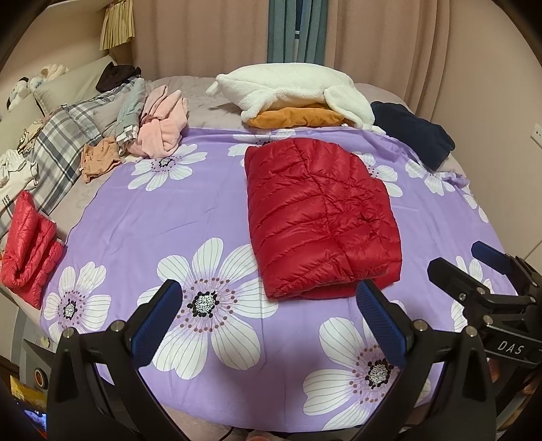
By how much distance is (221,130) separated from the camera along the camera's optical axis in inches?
25.16

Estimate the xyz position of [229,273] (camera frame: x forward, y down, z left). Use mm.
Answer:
(344, 87, 73)

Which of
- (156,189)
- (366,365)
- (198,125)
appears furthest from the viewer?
(198,125)

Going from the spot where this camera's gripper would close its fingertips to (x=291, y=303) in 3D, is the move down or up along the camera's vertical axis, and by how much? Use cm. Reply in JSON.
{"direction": "down", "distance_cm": 9.2}

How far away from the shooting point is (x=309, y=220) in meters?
0.287

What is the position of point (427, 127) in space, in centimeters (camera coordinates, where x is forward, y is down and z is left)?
(56.0, -35.4, -57.3)

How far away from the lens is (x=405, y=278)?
33.7cm

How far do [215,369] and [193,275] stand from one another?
0.163m

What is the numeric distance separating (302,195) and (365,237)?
4.27 inches

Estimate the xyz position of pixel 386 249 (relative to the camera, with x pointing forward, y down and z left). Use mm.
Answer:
(281, 40, -170)

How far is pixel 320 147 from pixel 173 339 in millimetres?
388

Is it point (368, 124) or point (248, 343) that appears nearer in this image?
point (248, 343)

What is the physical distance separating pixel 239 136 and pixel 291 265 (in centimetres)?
51.6

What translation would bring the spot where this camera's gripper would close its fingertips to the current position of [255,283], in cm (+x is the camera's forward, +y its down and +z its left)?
(20.7, 6.5, 2.8)

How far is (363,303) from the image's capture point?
10.0cm

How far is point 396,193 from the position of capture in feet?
1.694

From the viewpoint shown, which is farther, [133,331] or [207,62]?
[207,62]

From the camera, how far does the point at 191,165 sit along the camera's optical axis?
1.841 feet

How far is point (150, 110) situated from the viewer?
20.86 inches

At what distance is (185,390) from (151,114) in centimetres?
72.6

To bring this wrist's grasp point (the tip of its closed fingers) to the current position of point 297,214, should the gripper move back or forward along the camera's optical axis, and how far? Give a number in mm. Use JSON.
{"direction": "forward", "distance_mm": 158}

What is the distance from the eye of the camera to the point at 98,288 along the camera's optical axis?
290 mm

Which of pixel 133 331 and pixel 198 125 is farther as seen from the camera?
pixel 198 125

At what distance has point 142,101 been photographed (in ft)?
1.678

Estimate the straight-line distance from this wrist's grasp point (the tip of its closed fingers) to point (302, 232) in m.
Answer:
0.151

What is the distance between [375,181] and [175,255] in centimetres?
40.6

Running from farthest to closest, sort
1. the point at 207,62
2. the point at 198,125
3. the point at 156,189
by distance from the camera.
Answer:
1. the point at 207,62
2. the point at 198,125
3. the point at 156,189
